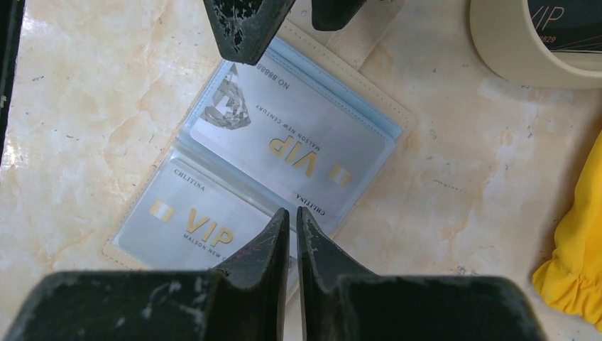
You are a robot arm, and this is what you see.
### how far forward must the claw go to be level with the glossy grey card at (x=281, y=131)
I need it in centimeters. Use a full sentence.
Along where the gripper points, the separation between its tips and the glossy grey card at (x=281, y=131) is 3.7cm.

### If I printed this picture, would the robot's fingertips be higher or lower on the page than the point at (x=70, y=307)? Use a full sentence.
The robot's fingertips are higher in the picture.

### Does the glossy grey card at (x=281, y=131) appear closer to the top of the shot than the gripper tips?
Yes.

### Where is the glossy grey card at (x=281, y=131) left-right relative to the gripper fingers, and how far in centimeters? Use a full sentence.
I need to move sideways to line up with the glossy grey card at (x=281, y=131), and the move is 0.6cm to the left.

